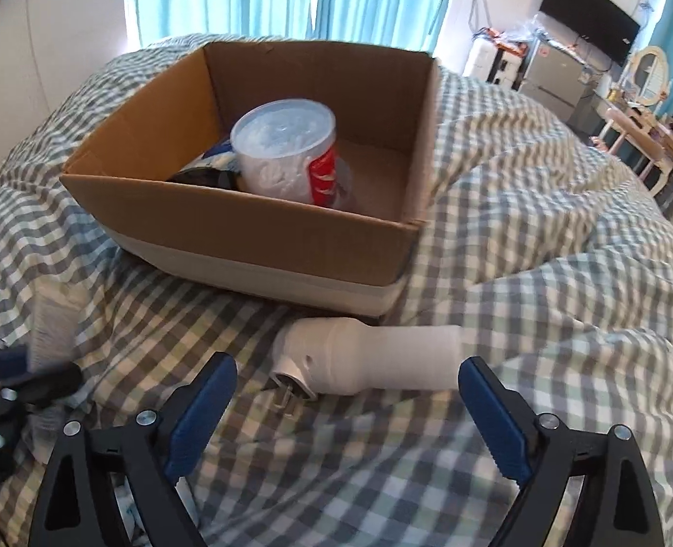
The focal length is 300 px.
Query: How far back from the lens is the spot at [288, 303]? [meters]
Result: 0.19 m
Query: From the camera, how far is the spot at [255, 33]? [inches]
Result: 46 in
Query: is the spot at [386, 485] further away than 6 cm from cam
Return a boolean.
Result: True
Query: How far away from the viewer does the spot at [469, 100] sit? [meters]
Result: 0.34 m
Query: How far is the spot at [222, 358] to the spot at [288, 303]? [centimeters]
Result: 9 cm
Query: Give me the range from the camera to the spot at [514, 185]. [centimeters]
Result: 26 cm
